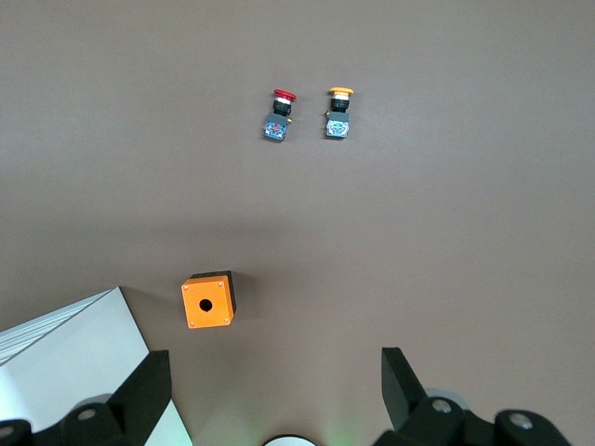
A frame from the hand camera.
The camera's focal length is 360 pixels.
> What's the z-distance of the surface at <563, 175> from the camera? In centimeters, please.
~61 cm
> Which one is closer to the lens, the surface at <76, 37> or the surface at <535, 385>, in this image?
The surface at <76, 37>
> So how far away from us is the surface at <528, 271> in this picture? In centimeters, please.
~64 cm
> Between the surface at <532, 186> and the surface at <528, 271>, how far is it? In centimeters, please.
~15 cm
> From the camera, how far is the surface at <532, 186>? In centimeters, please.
~62 cm
